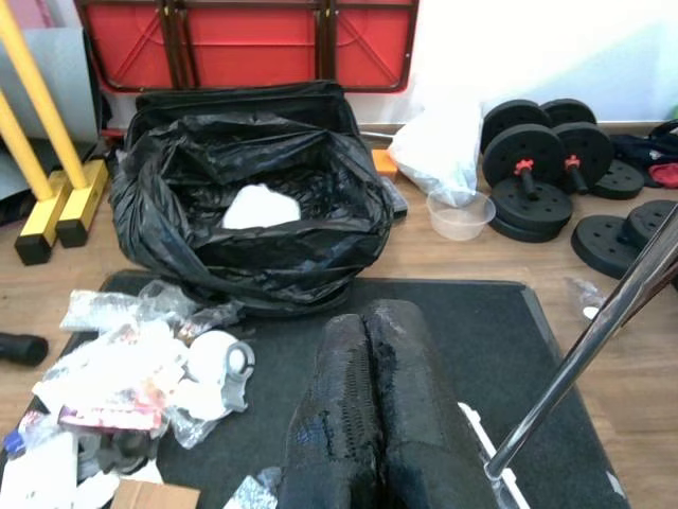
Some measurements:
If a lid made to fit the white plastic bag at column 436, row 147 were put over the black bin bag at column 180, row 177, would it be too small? yes
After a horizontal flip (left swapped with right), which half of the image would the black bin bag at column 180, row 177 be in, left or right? right
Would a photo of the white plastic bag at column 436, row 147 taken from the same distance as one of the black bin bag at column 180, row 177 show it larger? no
